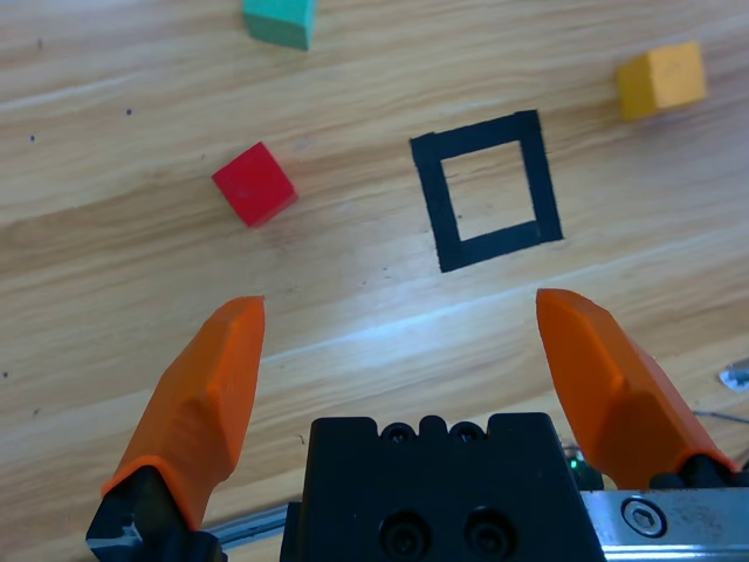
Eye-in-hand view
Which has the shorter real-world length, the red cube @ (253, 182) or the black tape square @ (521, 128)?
The red cube.
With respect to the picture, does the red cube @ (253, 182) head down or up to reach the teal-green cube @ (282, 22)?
Up.
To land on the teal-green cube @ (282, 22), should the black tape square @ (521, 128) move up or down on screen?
Up.
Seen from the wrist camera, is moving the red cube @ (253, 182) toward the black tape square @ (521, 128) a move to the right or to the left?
Right.
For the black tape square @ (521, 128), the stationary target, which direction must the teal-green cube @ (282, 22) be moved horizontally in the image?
Right.
